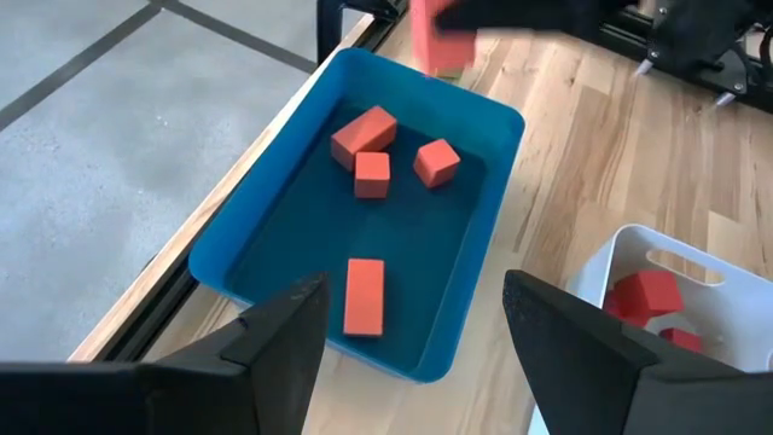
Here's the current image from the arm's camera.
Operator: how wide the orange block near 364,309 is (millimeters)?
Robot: Best guess: 28 mm.
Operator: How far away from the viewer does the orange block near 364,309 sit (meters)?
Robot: Its depth is about 0.300 m.
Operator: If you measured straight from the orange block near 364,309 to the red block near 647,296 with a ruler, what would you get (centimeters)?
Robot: Just about 21.0 cm.
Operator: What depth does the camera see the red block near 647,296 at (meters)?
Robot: The camera is 0.285 m from the red block near 647,296.
